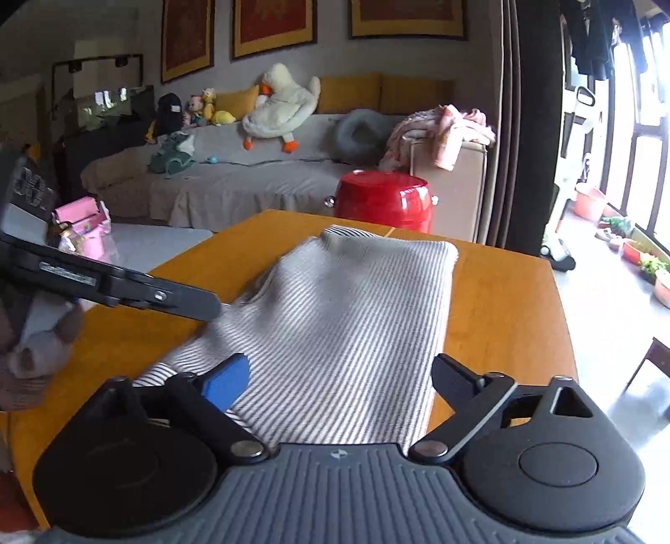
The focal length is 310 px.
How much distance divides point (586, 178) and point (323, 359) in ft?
14.270

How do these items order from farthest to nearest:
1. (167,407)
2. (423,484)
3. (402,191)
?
(402,191) → (167,407) → (423,484)

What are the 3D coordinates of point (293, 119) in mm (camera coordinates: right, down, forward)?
(-263, -960, 1634)

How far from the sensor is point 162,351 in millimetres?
265

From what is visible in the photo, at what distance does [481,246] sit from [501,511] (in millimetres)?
494

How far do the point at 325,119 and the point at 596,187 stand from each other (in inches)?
141.81

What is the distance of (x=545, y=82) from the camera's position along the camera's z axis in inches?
37.56

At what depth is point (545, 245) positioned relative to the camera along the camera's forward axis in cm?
160.0

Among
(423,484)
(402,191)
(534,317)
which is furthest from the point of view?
(402,191)

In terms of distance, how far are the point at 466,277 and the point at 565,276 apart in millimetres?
1627

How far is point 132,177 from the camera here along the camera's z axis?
1.802 meters

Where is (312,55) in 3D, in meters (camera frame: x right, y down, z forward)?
(-0.170, -1.480, 1.627)

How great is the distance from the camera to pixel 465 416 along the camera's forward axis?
6.8 centimetres

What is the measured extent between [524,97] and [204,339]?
1468 millimetres

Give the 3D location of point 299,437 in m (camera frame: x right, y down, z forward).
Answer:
(-0.022, 0.085, 0.160)

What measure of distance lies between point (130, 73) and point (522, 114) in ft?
10.951

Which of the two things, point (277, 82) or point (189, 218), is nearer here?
point (189, 218)

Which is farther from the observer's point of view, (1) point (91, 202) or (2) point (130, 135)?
(2) point (130, 135)

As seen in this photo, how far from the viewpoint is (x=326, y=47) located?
1.565 m

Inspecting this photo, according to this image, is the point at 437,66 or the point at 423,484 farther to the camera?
the point at 437,66

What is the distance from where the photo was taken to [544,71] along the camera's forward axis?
3.031 ft

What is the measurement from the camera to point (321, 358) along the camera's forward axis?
0.714ft

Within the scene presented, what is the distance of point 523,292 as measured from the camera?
35.0cm
